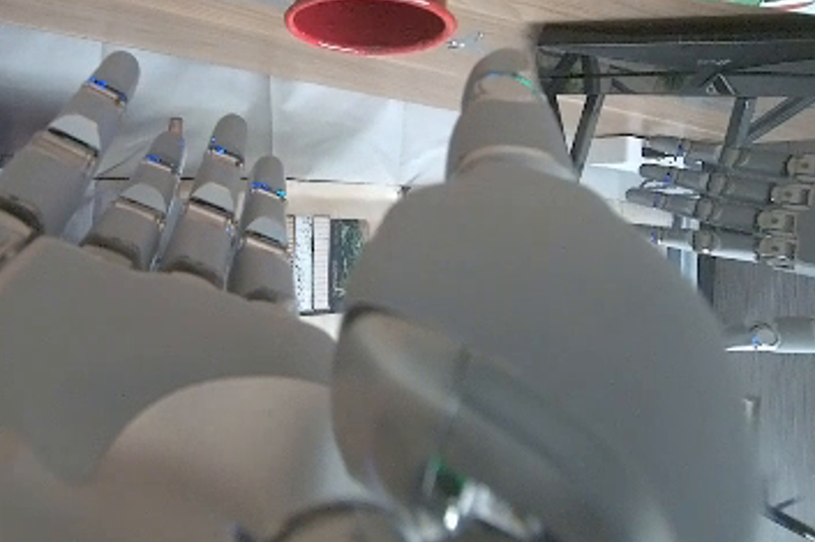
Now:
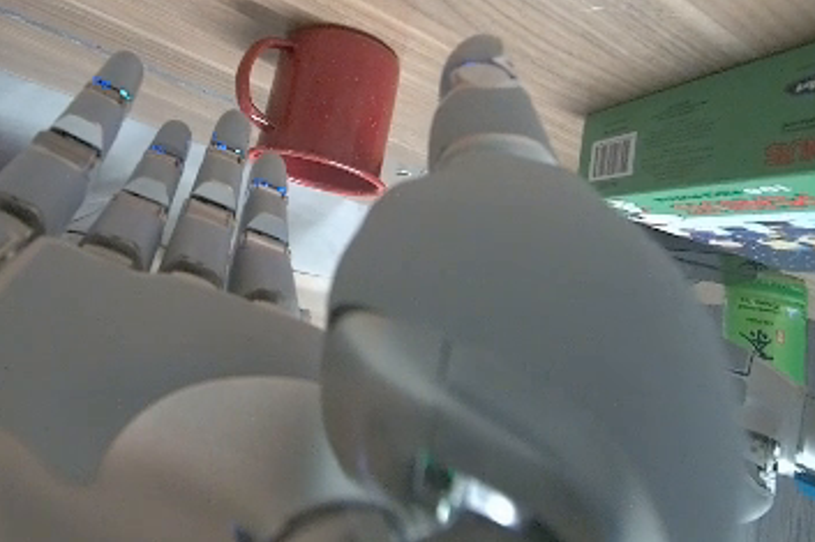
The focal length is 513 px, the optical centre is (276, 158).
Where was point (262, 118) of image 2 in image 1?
out of view
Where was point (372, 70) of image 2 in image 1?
out of view
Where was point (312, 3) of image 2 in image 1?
out of view
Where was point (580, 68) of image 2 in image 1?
out of view
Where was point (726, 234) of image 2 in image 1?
out of view
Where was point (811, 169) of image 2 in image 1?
out of view
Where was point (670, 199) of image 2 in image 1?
out of view
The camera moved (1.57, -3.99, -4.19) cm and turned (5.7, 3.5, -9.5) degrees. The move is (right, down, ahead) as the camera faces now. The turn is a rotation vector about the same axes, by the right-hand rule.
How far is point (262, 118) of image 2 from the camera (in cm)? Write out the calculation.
Same point in image 1: out of view, so can't triangulate
Estimated depth ≈ 30.8 cm
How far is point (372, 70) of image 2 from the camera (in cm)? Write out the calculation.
Same point in image 1: out of view, so can't triangulate
Estimated depth ≈ 31.0 cm
